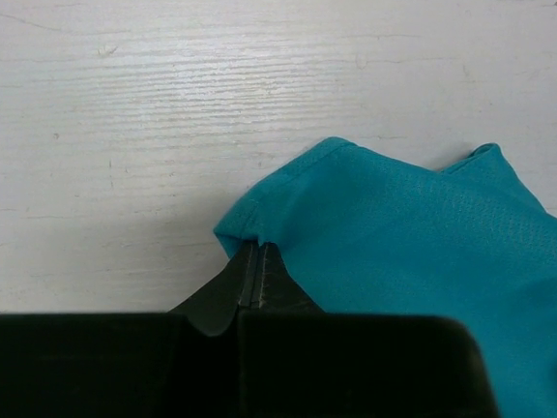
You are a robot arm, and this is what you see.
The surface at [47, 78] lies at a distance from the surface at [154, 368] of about 13 cm.
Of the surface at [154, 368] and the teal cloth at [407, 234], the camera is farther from the teal cloth at [407, 234].
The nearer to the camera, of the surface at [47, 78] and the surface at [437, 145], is the surface at [47, 78].
